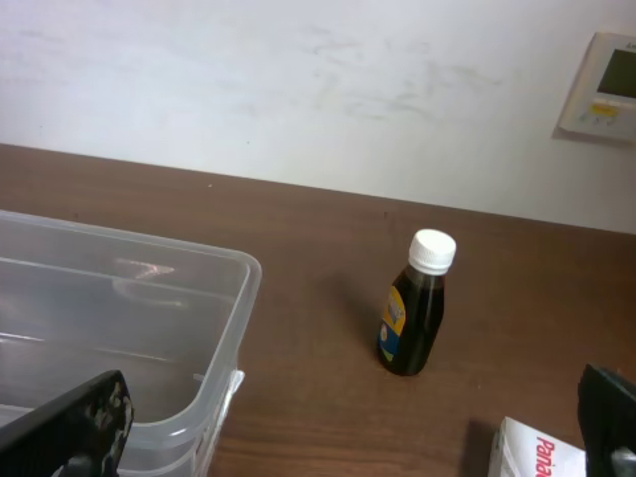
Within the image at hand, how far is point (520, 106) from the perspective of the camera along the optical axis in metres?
0.583

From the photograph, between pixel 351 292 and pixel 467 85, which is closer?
pixel 351 292

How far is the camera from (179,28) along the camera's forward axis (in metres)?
0.538

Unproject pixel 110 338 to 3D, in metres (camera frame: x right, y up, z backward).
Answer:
(-0.151, -0.073, -0.320)

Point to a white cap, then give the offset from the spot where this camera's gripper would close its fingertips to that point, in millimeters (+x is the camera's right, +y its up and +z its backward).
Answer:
(432, 252), offset (74, 25, -194)

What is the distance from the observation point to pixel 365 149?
0.615m

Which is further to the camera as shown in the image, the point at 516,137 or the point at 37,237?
the point at 516,137

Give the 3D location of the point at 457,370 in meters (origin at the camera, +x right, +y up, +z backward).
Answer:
(0.115, -0.109, -0.348)

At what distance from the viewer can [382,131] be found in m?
0.602

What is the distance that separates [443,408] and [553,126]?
0.471 m

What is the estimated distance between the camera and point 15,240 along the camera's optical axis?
0.284m

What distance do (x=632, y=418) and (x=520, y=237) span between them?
58.4cm

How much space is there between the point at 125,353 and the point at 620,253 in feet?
2.155

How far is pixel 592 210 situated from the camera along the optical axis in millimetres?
662

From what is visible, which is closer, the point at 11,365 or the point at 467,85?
the point at 11,365

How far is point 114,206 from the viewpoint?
0.512 meters

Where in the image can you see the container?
(225, 330)

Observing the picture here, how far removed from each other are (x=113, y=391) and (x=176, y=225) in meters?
0.428

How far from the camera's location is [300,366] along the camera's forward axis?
32.7cm
